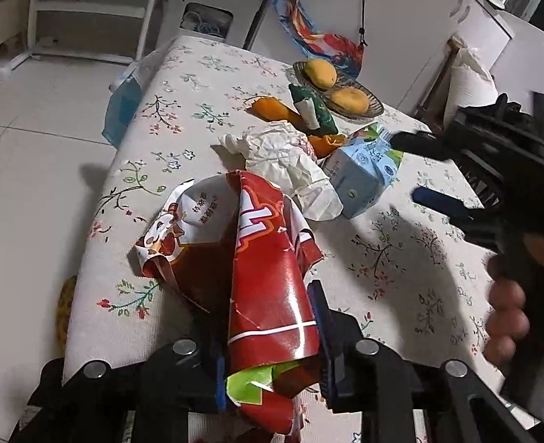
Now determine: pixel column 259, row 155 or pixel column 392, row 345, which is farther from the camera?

Pixel column 259, row 155.

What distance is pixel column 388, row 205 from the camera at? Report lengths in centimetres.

28.0 centimetres.

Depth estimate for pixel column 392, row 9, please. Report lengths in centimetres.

94.8 centimetres.

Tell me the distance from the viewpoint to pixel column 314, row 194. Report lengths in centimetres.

19.9 centimetres.

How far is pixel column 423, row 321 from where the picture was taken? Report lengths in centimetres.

19.7 centimetres.

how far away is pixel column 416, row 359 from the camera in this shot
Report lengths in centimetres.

17.0 centimetres.

